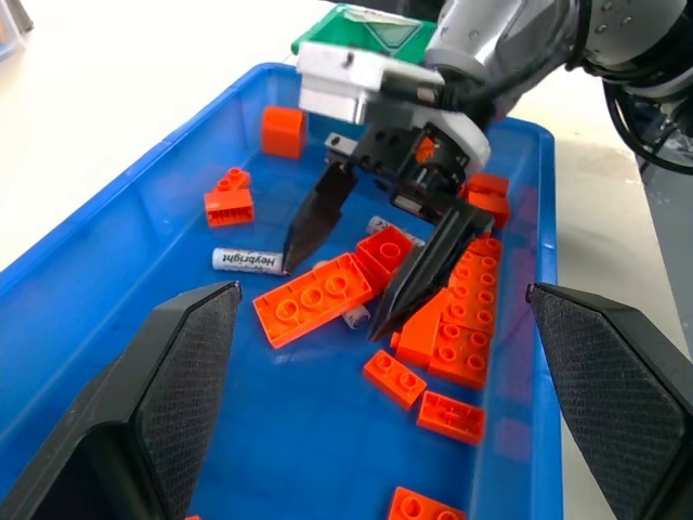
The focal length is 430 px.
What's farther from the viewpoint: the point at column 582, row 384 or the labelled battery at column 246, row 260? The labelled battery at column 246, row 260.
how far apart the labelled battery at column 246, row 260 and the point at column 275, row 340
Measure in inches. ~2.3 inches.
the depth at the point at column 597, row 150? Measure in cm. ~40.4 centimetres.
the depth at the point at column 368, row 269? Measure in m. ~0.251 metres.
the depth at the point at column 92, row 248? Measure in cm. ~20.9 centimetres.
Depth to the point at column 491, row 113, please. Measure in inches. ~8.2 inches.
